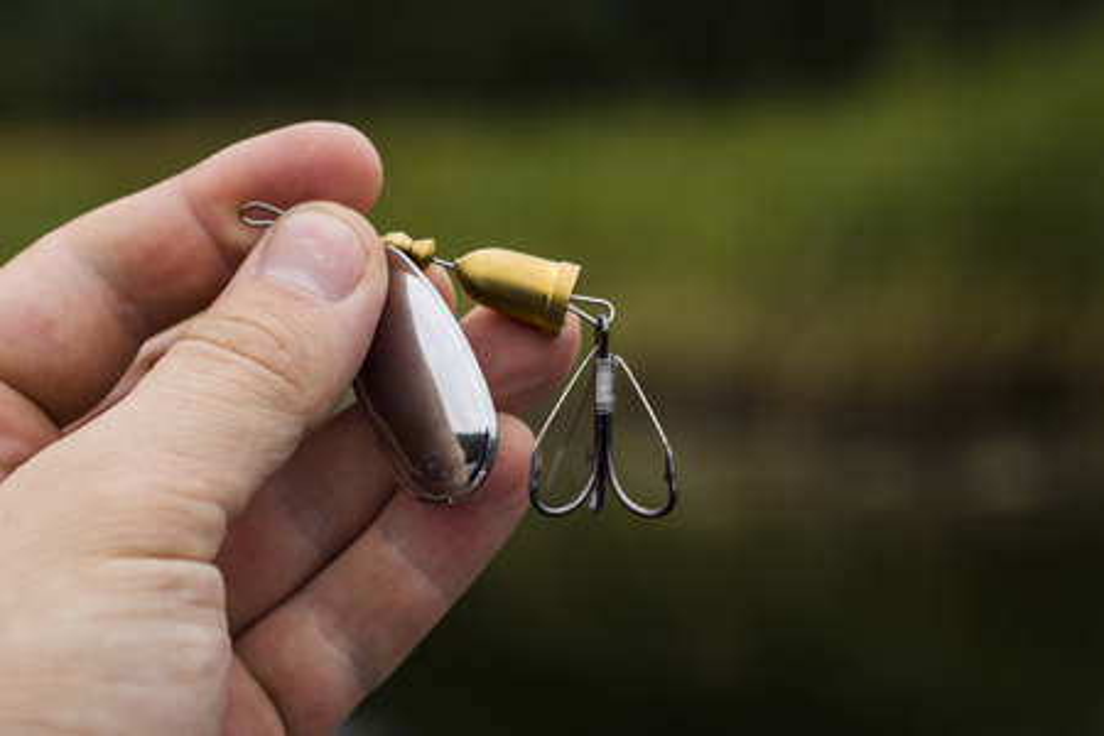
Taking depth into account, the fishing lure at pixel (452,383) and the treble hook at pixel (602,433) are 2.2 cm apart.
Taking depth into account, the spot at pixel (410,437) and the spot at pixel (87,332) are 5.5 cm apart.
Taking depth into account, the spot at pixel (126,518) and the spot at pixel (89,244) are 6.6 cm apart.
